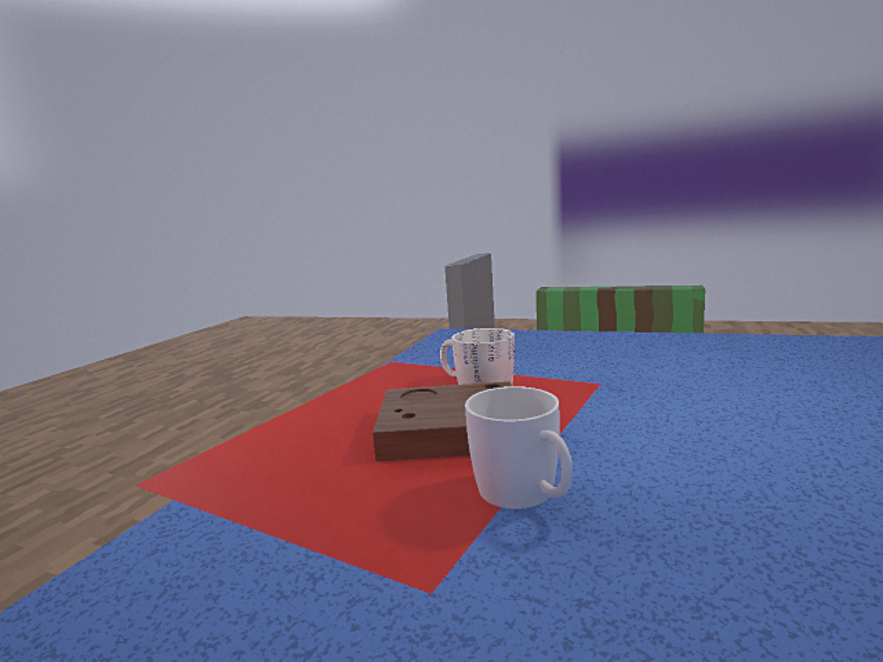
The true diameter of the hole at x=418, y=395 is 2.0 inches.
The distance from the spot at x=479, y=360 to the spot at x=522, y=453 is 11.8 inches.
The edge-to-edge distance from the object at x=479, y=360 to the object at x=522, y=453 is 8.1 inches.
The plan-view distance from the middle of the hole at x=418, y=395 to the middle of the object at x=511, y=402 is 8.8 inches.
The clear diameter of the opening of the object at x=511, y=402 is 3.4 inches.
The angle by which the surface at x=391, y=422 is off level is 0 deg.
